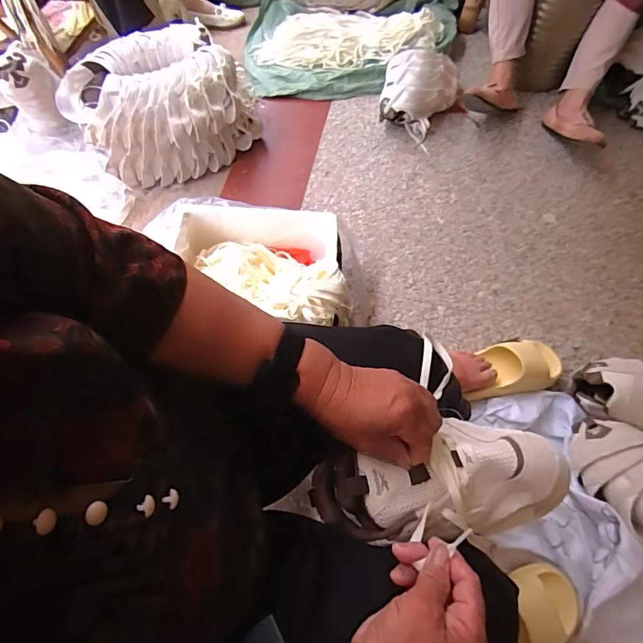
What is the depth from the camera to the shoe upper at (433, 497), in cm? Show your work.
Opposite edges: (308, 479), (570, 479)
True span across the view: about 25.3 cm
Apparent span = 570 - 308 = 262 px
Focal length: about 440 px
Depth = focal length * true span / apparent span = 440 * 25.3 / 262 = 42.5 cm
